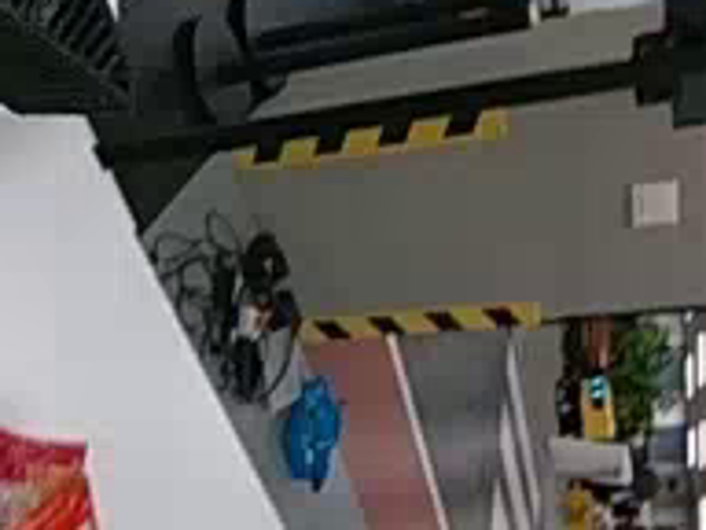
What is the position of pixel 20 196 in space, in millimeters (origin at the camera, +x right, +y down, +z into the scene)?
(-196, -39, 500)

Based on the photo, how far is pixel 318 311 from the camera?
2569 mm

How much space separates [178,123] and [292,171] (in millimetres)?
389

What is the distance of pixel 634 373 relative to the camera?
395.75 inches

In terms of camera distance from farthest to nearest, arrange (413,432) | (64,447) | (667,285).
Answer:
(413,432) > (667,285) > (64,447)

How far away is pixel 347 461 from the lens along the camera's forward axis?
3037 millimetres

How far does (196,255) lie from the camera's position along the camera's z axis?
2110mm

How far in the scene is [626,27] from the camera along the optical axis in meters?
2.587

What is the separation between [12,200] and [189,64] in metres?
1.786

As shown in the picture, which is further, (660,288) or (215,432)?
(660,288)

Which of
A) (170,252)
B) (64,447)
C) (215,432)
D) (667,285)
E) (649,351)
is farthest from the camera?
(649,351)

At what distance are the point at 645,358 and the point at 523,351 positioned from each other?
3061 mm

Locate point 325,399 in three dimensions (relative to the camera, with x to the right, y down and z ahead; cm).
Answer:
(-8.7, 44.5, 262.8)

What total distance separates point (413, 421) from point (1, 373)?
11.656 ft

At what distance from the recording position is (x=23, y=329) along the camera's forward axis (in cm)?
48.8

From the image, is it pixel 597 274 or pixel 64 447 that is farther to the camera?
pixel 597 274

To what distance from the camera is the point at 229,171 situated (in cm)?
236.3

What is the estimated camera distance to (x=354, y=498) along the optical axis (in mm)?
3054

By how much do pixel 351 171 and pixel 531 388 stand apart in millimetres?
6197

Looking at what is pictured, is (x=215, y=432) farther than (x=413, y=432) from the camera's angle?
No

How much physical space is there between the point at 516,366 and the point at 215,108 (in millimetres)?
5598

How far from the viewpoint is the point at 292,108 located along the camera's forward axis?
2435 mm

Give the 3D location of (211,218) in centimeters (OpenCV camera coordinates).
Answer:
(-37.7, -12.0, 223.2)
